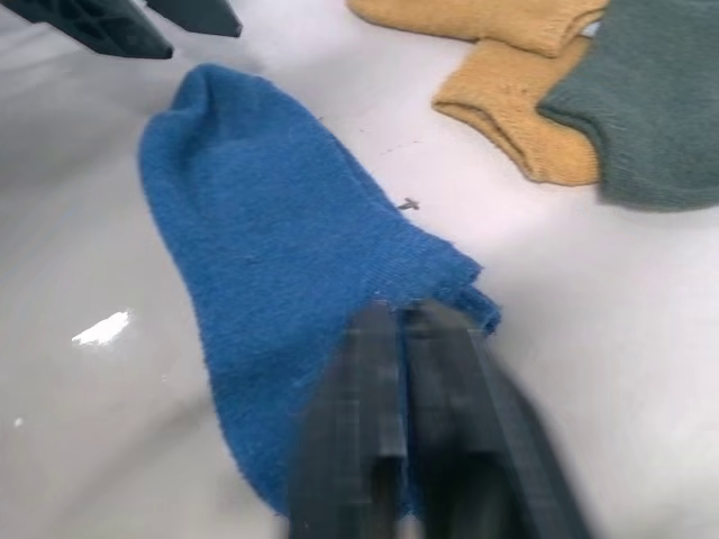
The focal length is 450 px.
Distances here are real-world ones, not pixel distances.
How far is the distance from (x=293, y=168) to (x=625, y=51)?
0.572 feet

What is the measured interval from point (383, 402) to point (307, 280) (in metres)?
0.06

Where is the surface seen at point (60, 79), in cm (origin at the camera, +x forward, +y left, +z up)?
(25.3, 16.8, 10.9)

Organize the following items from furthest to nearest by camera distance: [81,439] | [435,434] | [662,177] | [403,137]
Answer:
[403,137] > [662,177] > [81,439] > [435,434]

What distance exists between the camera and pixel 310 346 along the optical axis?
10.7 cm

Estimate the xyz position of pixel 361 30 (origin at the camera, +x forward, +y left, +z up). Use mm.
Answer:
(260, -5, 140)

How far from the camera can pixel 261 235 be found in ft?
0.45

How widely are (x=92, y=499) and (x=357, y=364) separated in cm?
11.2

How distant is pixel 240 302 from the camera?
0.399ft

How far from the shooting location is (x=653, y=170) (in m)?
0.17

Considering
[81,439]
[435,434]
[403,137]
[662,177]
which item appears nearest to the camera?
[435,434]

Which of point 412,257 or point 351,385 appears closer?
point 351,385

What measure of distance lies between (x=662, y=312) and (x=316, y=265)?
120 mm

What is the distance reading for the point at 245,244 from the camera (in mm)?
135

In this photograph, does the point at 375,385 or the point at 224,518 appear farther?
the point at 224,518

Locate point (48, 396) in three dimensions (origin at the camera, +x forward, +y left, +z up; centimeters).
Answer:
(14.9, 10.2, -4.3)

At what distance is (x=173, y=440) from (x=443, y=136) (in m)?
0.17

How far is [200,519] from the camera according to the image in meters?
0.12

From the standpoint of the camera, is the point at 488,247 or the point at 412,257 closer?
the point at 412,257

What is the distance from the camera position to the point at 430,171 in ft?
0.63

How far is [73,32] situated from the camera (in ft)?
0.56

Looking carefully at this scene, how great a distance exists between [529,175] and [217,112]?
0.424 feet

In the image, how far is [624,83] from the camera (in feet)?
0.65
